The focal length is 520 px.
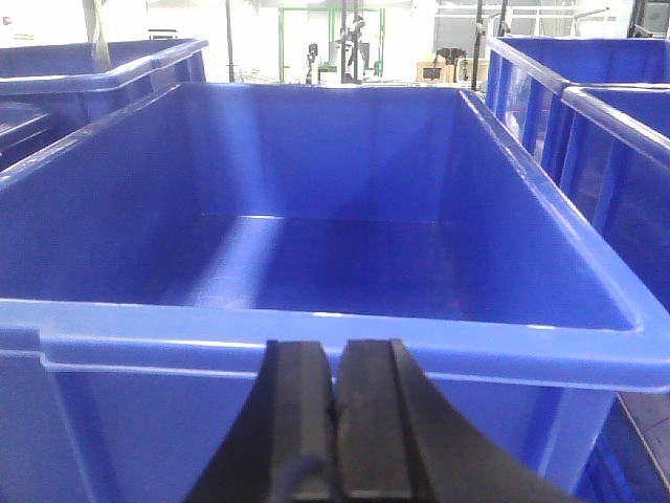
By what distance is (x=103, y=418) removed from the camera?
211mm

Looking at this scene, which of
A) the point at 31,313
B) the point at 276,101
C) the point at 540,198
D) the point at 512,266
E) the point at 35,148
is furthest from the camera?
the point at 276,101

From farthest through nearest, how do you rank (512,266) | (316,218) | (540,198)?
(316,218)
(512,266)
(540,198)

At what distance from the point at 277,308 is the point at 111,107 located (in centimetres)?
25.8

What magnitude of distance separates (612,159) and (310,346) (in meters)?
0.43

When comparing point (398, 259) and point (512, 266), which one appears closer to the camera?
point (512, 266)

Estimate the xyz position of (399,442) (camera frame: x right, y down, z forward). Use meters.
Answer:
(0.010, 0.032, 0.079)

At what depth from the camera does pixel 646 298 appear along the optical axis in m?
0.20

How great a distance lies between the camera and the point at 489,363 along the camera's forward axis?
0.593ft

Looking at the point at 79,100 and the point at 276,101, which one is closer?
the point at 79,100

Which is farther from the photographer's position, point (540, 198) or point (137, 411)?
point (540, 198)

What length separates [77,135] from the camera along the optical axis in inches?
16.00

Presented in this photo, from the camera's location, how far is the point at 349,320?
0.628ft

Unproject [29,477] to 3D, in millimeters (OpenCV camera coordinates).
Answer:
(-138, 110, 237)

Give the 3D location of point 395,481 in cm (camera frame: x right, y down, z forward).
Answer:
(0.8, 3.4, 7.2)

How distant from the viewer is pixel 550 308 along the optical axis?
0.27 m

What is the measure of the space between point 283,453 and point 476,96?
51.6 cm

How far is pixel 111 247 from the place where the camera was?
43.8cm

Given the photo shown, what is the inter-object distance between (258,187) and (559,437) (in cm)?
50.5

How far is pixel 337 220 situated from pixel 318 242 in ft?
0.21

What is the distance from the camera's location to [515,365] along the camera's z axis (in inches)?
7.10

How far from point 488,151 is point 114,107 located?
0.36 metres

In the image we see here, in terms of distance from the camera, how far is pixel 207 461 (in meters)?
0.23
